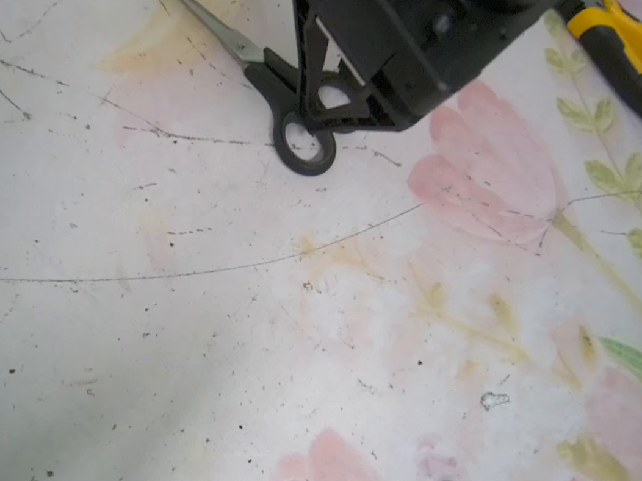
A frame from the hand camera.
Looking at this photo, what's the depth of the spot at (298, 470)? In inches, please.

Around 7 inches

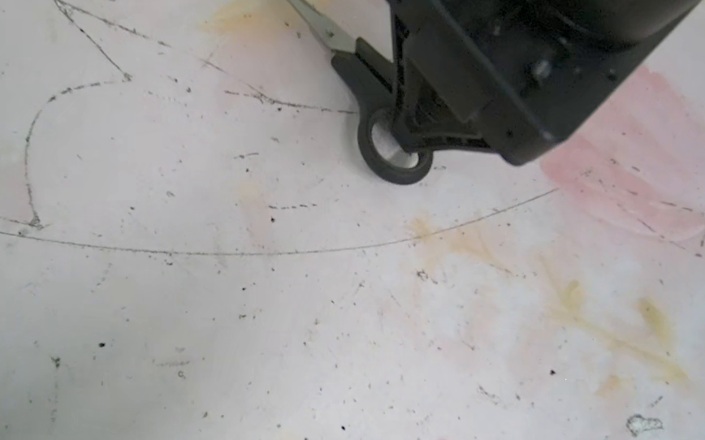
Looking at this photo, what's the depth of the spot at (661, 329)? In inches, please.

Around 11 inches

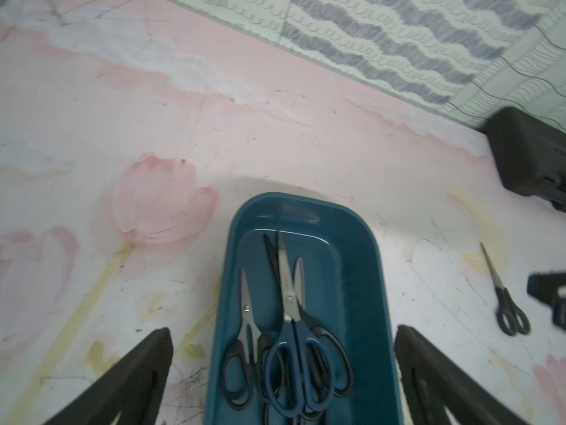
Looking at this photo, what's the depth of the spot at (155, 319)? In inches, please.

Around 9 inches

